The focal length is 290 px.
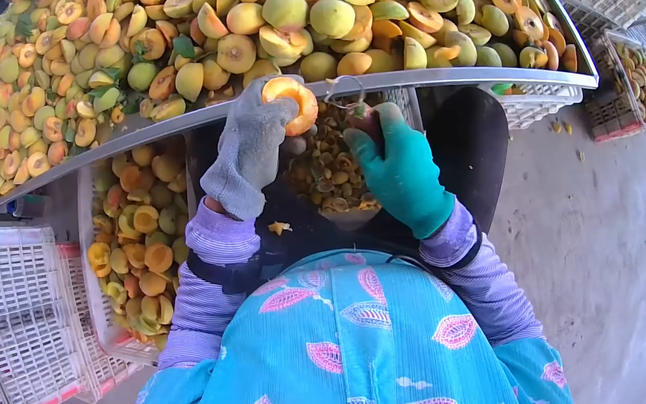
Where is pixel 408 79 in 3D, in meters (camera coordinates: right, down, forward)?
(0.120, -0.165, 0.362)

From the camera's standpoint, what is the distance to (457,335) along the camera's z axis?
0.696 feet

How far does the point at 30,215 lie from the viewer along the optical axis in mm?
781

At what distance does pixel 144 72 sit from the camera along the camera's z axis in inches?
16.00

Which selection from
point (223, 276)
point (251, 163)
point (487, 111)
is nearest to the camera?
point (251, 163)

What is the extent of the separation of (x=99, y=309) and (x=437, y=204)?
76.7 cm

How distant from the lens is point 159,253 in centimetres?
50.2

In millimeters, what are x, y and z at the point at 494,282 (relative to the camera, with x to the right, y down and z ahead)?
(181, 81, 258)

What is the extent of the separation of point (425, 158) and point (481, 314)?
0.176 meters

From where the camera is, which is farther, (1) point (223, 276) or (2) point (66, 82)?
(2) point (66, 82)

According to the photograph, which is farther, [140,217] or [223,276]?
[140,217]

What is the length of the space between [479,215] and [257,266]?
0.322 metres

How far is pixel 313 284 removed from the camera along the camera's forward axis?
263 mm

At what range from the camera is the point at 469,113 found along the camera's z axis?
38.8cm

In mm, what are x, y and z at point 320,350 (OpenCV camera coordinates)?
(0, 111, 200)

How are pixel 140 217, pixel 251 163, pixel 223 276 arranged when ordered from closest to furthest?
pixel 251 163 → pixel 223 276 → pixel 140 217

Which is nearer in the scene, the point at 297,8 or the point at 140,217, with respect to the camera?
the point at 297,8

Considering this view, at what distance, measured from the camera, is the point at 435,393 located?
159 millimetres

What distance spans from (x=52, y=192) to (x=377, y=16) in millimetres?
1363

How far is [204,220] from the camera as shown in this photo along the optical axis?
0.890 ft

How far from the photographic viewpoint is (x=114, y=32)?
36.0 cm

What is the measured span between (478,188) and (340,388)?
1.111ft

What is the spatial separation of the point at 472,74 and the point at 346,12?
20.1 cm
